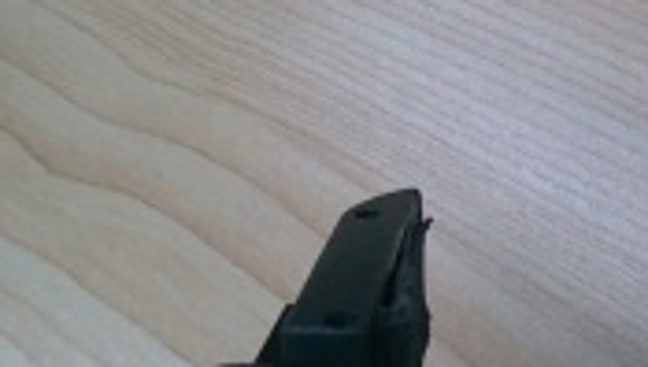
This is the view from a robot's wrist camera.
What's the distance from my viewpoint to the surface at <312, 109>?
Approximately 166 millimetres.
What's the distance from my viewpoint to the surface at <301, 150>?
Approximately 162 millimetres.
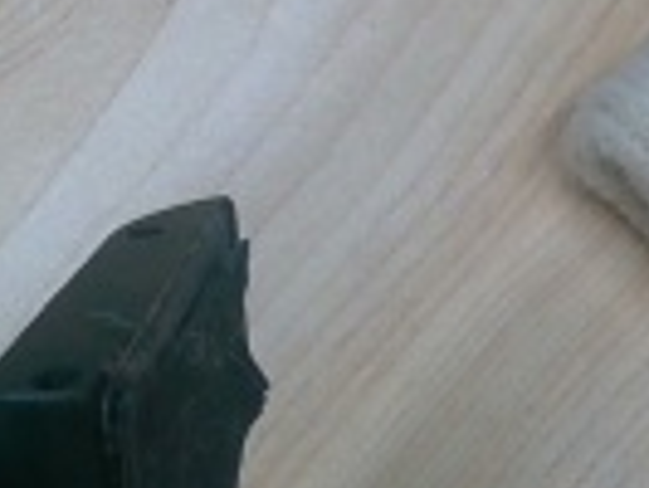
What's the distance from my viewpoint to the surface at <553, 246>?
Approximately 180 millimetres.
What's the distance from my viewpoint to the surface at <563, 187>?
Approximately 185 millimetres.
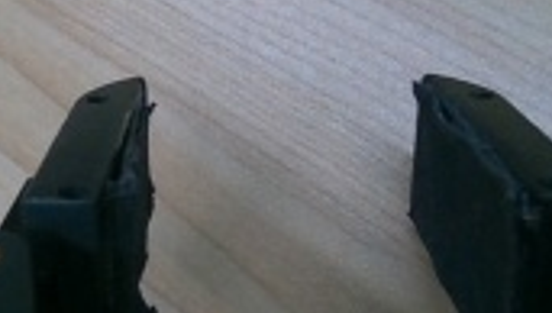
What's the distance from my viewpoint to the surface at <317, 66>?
Approximately 126 millimetres.
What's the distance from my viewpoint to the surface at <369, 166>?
Approximately 119 millimetres.
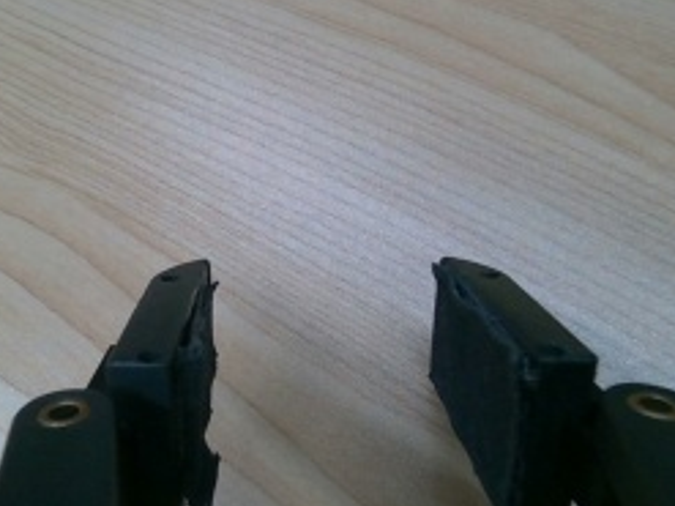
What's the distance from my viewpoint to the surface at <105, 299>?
Approximately 130 millimetres.
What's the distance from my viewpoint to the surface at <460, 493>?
Approximately 107 millimetres.
